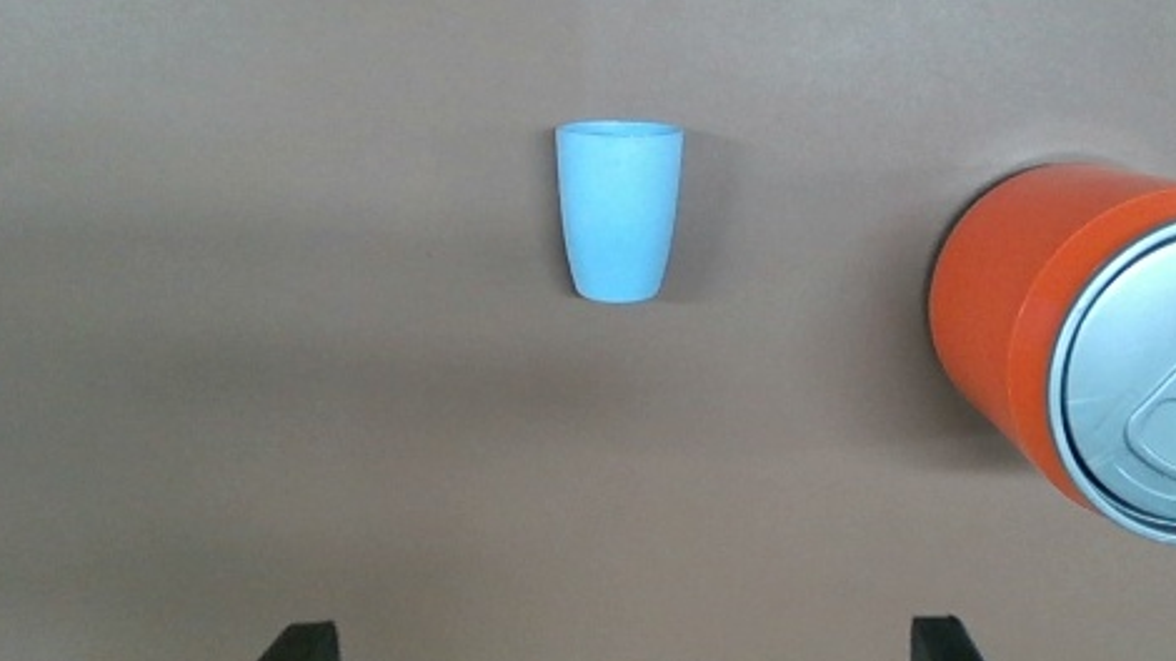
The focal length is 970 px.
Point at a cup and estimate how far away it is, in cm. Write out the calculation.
Pixel: (616, 163)
Edges: (561, 211), (674, 211)
Apparent size = 674 − 561 = 113 px
Actual size ≈ 7.0 cm
Distance = focal length × actual size / apparent size = 970 × 7.0 / 113 = 60.1 cm
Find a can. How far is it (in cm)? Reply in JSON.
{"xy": [1172, 341], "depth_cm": 45.9}
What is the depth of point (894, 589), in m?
0.692
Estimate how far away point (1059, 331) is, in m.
0.463
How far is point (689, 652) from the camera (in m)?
0.703
